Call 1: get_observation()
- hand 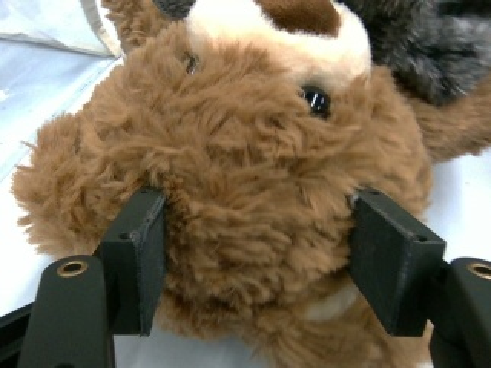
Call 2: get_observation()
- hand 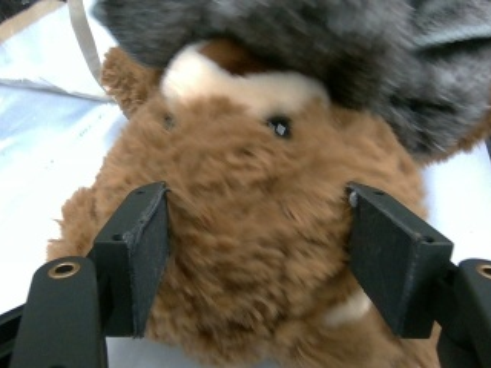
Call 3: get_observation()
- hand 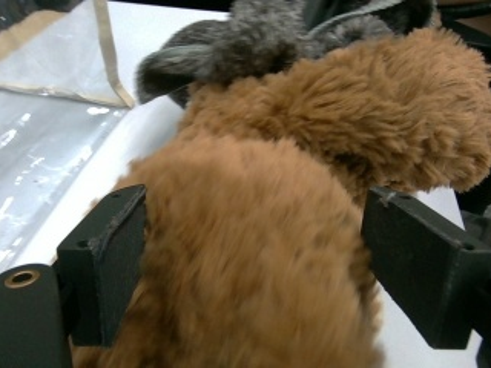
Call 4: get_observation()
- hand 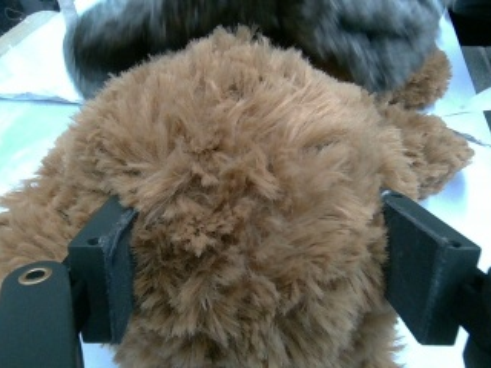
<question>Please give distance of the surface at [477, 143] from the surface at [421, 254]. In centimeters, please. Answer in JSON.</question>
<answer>{"value_cm": 22.9}</answer>
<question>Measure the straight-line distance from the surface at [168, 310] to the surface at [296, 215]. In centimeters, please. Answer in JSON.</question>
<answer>{"value_cm": 3.5}</answer>
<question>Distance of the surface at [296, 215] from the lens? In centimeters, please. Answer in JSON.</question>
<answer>{"value_cm": 7.2}</answer>
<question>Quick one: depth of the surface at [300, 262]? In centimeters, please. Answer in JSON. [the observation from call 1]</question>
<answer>{"value_cm": 8.6}</answer>
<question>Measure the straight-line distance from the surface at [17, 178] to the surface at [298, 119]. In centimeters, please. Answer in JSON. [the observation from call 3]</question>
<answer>{"value_cm": 24.3}</answer>
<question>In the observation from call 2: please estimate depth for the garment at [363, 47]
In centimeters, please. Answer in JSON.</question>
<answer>{"value_cm": 11.3}</answer>
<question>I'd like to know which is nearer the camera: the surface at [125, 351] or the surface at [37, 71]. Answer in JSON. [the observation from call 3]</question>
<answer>{"value": "surface at [125, 351]"}</answer>
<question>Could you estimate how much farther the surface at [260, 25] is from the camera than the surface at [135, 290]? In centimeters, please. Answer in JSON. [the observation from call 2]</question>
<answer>{"value_cm": 5.0}</answer>
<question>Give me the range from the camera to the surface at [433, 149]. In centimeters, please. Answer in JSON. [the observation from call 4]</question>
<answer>{"value_cm": 18.4}</answer>
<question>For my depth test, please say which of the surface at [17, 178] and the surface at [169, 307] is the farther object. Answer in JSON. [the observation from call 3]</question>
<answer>{"value": "surface at [17, 178]"}</answer>
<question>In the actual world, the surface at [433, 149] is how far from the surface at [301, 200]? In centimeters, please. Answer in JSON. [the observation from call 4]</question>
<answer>{"value_cm": 14.4}</answer>
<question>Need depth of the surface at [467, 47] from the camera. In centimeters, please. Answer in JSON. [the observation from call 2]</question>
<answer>{"value_cm": 12.8}</answer>
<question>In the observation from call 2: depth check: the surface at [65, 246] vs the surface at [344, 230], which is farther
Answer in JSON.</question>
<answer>{"value": "surface at [65, 246]"}</answer>
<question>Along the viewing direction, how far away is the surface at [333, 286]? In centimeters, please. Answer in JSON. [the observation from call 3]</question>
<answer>{"value_cm": 9.0}</answer>
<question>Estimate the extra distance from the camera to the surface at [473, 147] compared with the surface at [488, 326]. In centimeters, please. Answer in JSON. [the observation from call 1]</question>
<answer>{"value_cm": 10.3}</answer>
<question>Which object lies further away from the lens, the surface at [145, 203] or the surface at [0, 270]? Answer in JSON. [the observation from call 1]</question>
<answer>{"value": "surface at [0, 270]"}</answer>
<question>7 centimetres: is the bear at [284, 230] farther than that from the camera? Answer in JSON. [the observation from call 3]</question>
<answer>{"value": true}</answer>
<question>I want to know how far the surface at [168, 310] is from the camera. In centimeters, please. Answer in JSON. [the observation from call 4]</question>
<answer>{"value_cm": 7.3}</answer>
